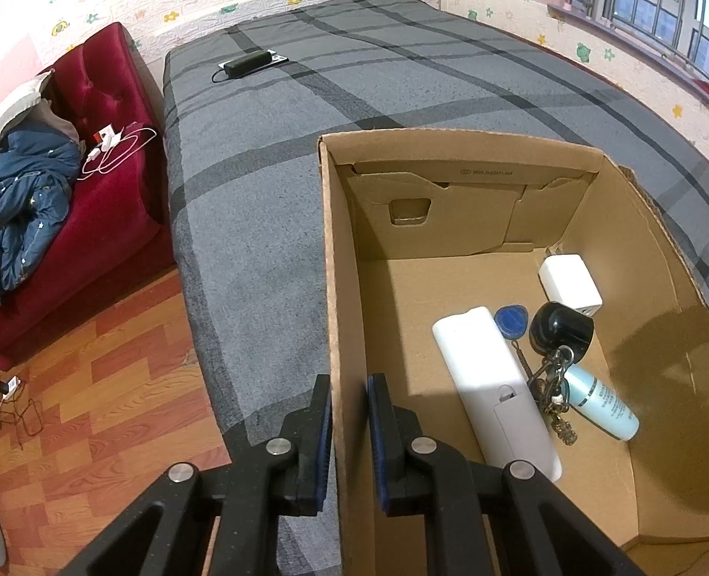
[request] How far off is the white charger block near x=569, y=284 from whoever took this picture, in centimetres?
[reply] 21.2 cm
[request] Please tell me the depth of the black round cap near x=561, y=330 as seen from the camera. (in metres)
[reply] 0.182 m
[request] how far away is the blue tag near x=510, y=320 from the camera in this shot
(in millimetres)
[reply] 219 mm
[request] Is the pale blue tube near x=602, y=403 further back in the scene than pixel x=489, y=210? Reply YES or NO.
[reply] NO
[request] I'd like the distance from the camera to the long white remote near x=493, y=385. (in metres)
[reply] 0.181 m
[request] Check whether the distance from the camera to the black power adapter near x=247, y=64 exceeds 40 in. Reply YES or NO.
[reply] NO
